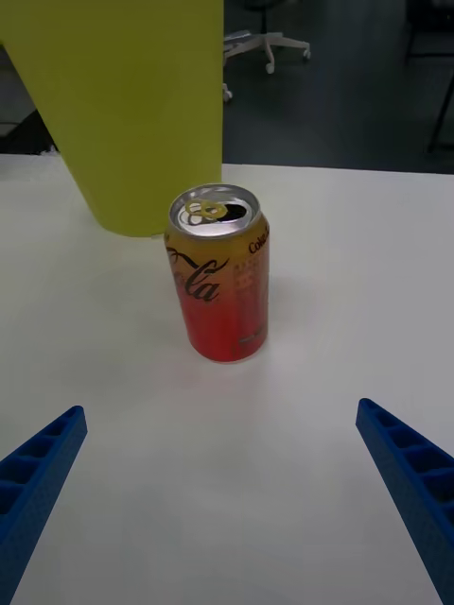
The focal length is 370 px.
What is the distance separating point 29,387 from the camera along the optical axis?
283 mm

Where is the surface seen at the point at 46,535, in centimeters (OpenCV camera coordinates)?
(-10.2, 13.3, 21.2)

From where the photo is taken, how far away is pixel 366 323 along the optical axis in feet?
0.992

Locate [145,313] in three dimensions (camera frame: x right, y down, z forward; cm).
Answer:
(-6.9, 0.7, 32.9)

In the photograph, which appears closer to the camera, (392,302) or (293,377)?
(293,377)

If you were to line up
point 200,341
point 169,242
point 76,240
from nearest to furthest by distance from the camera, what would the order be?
1. point 169,242
2. point 200,341
3. point 76,240

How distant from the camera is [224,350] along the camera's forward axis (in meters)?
0.271

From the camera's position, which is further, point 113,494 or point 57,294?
point 57,294

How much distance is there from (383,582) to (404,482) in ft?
0.420

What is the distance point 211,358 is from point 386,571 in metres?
0.165

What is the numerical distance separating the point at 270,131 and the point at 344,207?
155.3 centimetres

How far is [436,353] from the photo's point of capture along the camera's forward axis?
0.278 meters

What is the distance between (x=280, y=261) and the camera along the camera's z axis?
360 mm

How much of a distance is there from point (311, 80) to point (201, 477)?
7.942ft

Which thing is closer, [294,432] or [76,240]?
[294,432]

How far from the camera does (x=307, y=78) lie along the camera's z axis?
2.152m

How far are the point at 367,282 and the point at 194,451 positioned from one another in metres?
0.210

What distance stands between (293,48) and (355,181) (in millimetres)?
2624

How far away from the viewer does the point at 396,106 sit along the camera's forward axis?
6.070 feet

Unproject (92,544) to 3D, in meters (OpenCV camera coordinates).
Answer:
(-0.074, 0.135, 0.207)

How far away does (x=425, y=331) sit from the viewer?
29.3 centimetres

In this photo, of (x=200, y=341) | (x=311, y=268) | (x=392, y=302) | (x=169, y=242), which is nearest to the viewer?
(x=169, y=242)

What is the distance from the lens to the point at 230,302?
23.1cm
